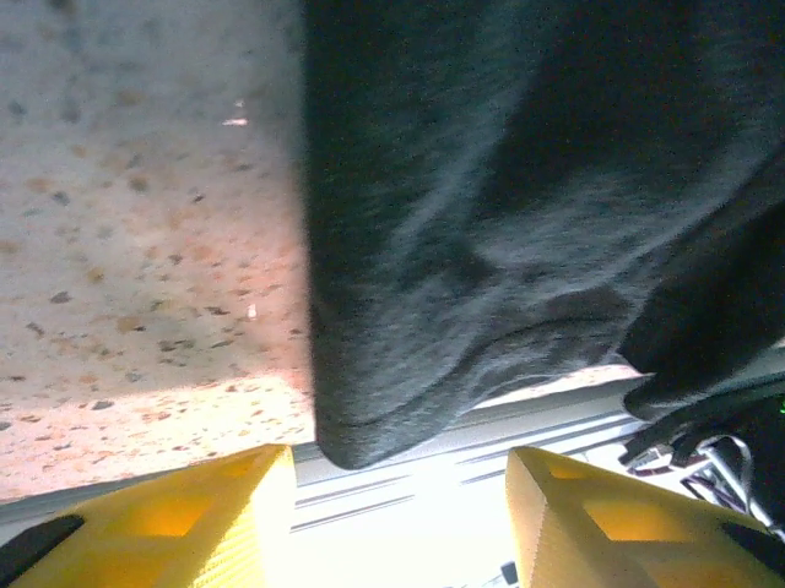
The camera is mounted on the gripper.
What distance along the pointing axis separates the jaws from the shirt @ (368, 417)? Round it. 1 cm
